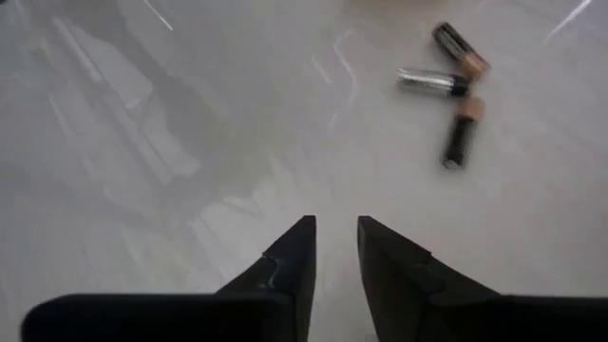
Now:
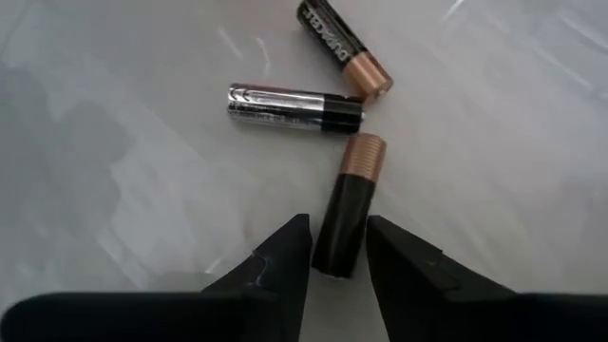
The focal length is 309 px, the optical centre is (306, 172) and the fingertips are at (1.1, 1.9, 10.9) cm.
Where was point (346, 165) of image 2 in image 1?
[459, 111]
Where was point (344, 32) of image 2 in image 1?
[460, 42]
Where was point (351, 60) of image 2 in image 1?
[464, 57]
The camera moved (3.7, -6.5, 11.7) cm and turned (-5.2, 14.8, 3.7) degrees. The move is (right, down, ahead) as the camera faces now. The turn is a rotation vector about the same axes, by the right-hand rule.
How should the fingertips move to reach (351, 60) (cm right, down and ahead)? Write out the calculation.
Same point in image 1: (464, 57)
Lens distortion: small
With the camera's turn undone = (464, 57) rotated by (5.2, -14.8, -3.7) degrees = (369, 29)
Parallax in y = 29 - 60 = -31 px
Pixels from centre = 29 - 172 = -143 px
Depth = (focal length · move down - pixels from centre · move ahead) / parallax = (309 · (-6.5) - (-143) · 11.7) / (-31) = (-2008.5 - (-1673.1)) / (-31) = -335.4 / (-31) = 10.8 cm
Right of the camera = (x - centre x) · depth / focal length = (351 - 306) · 10.8 / 309 = 1.6 cm
Down from the camera = (y - centre y) · depth / focal length = (60 - 172) · 10.8 / 309 = -3.9 cm
From the fingertips = (right, down, depth) - fingertips = (1.6, -3.9, 10.8) - (1.1, 1.9, 10.9) = (0.5, -5.8, -0.1) cm
Would the fingertips close on that exact spot? no
